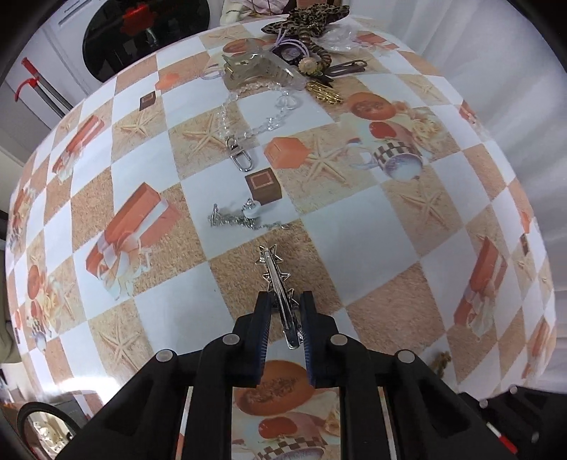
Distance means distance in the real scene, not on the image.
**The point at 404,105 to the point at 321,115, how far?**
around 4.0 in

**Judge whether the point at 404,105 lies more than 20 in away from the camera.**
nope

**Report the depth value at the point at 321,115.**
around 6.4 in

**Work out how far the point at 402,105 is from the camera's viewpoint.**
around 6.8 in

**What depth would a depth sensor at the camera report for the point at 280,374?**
around 4.7 in

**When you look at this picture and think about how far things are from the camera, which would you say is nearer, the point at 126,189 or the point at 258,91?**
the point at 126,189

